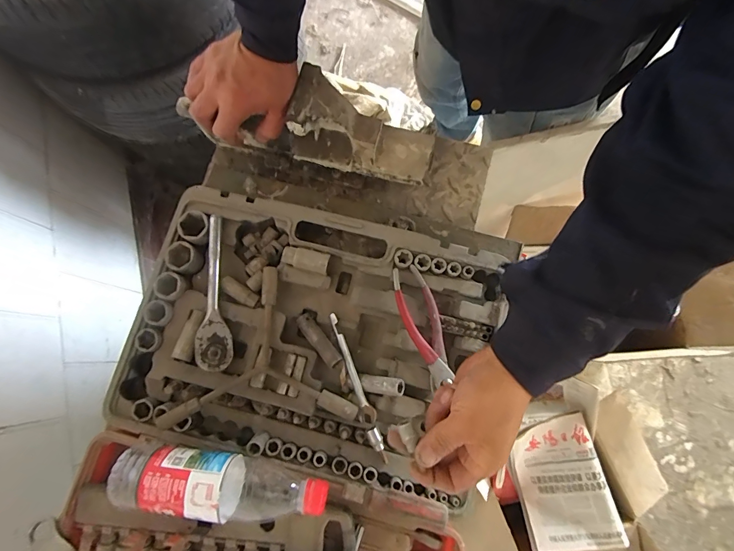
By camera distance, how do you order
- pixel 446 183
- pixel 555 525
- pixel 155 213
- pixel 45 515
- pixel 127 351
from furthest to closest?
1. pixel 155 213
2. pixel 555 525
3. pixel 45 515
4. pixel 446 183
5. pixel 127 351

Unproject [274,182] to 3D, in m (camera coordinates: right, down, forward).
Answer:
(-0.140, -0.141, 0.561)

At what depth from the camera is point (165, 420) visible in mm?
431

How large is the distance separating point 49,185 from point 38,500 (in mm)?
665

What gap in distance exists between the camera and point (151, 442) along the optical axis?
44.8cm

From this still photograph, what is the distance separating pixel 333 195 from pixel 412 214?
4.79 inches

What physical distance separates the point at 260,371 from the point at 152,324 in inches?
6.27

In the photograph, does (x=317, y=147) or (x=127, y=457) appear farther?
(x=317, y=147)

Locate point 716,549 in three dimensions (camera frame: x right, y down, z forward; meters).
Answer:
(1.055, 0.826, 1.110)

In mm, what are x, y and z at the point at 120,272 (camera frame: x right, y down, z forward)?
(-714, -10, 1070)

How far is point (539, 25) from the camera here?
0.391 meters

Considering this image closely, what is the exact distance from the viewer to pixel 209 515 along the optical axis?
37.4 cm

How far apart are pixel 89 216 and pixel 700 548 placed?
2004mm

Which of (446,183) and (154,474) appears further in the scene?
(446,183)

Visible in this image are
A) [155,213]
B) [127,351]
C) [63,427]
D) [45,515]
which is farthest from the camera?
[155,213]

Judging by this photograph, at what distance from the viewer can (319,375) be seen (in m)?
0.468

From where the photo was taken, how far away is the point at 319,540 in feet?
1.334

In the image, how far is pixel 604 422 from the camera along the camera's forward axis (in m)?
0.896

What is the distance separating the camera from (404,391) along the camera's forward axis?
0.450 meters

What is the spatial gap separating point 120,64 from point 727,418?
1.911 metres

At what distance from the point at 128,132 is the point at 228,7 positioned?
37.8cm

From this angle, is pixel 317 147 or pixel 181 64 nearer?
pixel 317 147

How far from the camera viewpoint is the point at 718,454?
1.163 meters
